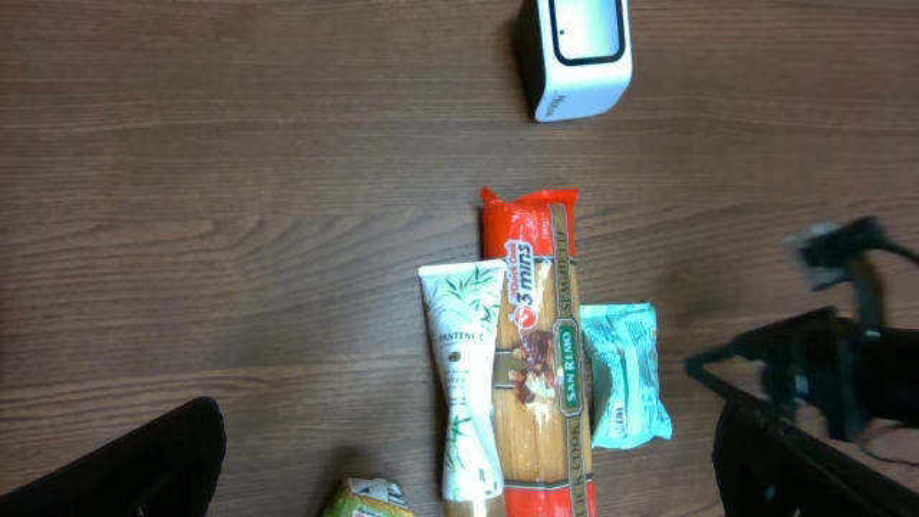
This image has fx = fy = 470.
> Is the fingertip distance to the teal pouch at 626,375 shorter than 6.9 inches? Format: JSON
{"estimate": false}
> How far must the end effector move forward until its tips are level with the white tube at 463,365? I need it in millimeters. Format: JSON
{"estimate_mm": 214}
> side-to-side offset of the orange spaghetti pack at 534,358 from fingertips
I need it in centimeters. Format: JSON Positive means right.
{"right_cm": 6.1}
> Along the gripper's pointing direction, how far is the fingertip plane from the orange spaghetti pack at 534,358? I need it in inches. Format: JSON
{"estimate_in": 9.4}
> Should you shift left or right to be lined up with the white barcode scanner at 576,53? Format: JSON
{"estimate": "right"}
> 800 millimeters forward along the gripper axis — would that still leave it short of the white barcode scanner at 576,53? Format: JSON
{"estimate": false}
